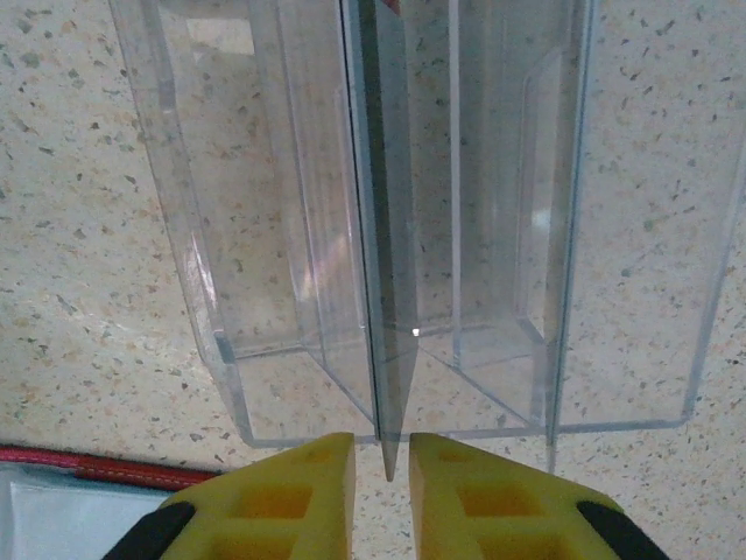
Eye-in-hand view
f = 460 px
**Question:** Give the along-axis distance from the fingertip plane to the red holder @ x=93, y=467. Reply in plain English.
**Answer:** The red holder @ x=93, y=467: 3.9 cm.

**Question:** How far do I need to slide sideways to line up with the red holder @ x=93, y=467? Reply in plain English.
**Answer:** 9.5 cm to the left, roughly.

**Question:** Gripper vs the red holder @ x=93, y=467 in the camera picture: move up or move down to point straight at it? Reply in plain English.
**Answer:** Down, in its own frame.

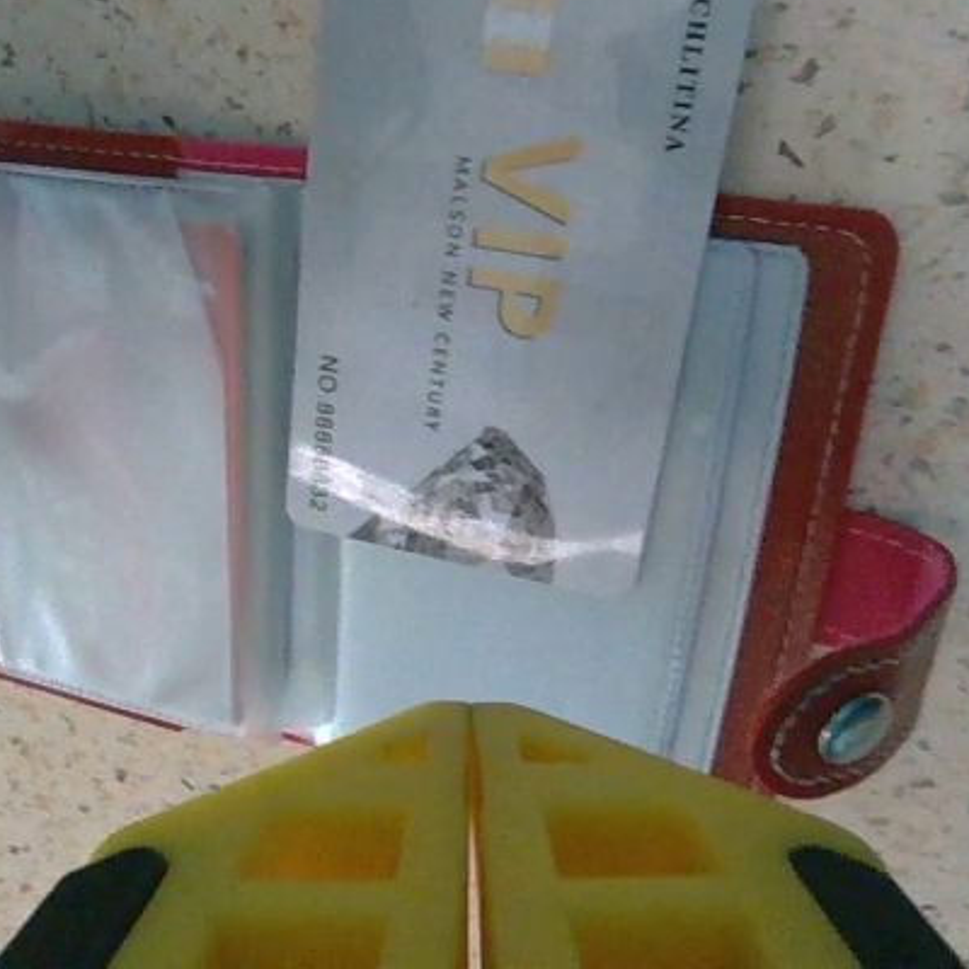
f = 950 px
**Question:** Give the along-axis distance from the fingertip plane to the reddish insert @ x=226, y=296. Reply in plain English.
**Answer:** The reddish insert @ x=226, y=296: 6.3 cm.

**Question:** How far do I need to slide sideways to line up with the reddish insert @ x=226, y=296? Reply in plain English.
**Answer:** 3.5 cm to the left, roughly.

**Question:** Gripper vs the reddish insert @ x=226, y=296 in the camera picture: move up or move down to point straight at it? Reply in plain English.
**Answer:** Up, in its own frame.

